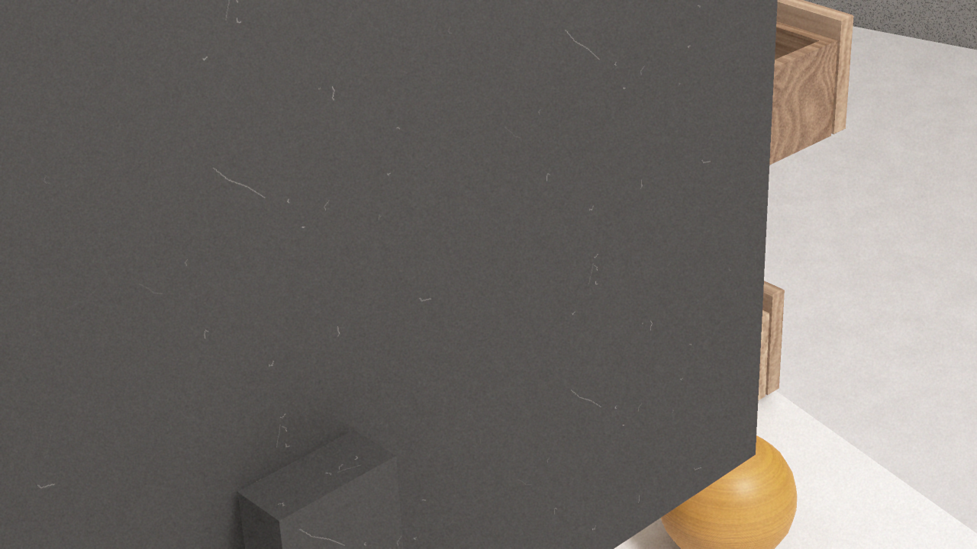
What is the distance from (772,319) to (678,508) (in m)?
0.19

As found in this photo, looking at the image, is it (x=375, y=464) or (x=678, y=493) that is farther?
(x=678, y=493)

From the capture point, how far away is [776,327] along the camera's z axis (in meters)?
1.13

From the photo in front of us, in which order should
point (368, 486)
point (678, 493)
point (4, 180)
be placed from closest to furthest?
point (4, 180), point (368, 486), point (678, 493)

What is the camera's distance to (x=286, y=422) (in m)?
0.63

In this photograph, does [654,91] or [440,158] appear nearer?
[440,158]

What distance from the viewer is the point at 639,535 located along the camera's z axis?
1038mm

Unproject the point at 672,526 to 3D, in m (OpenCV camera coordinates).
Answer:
(0.107, 0.147, 0.989)

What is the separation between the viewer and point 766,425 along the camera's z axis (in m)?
1.14

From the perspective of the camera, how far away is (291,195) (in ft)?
1.94

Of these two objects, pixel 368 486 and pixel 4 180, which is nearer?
pixel 4 180

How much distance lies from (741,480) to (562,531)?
22.2 centimetres

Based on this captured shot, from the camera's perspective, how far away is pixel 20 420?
54.4 cm

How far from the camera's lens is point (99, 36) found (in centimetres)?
51.7

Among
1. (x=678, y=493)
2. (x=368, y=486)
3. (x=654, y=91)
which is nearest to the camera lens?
(x=368, y=486)

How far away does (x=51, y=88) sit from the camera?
1.677 feet

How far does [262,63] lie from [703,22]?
232 mm

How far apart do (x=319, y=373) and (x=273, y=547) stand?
0.07m

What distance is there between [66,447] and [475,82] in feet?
0.66

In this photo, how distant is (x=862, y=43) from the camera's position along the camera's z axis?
3.91 metres

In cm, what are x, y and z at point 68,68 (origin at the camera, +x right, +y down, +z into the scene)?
(-12.7, -6.2, 51.3)

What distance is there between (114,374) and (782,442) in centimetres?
64.3

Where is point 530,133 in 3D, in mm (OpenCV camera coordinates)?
(16, -56, 669)
